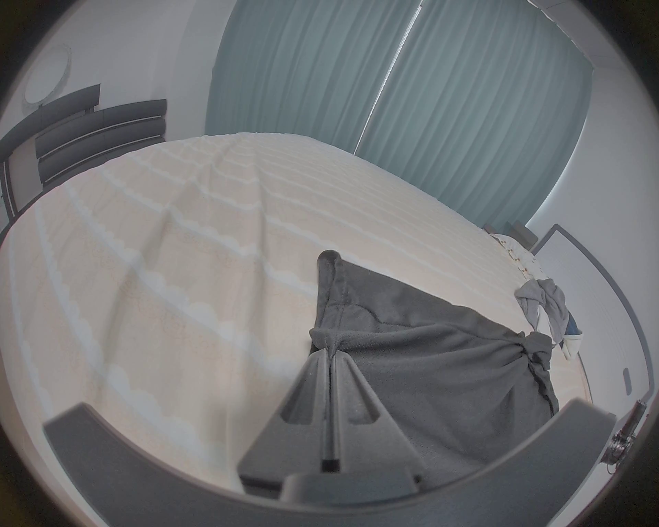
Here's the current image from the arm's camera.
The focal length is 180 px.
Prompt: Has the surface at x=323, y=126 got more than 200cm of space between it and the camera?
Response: no

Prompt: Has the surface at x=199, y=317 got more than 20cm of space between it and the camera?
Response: no

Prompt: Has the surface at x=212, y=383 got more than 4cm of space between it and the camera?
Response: yes

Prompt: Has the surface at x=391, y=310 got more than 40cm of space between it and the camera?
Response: no

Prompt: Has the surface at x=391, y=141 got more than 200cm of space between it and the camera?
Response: no

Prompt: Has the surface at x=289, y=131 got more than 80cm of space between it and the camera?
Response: yes

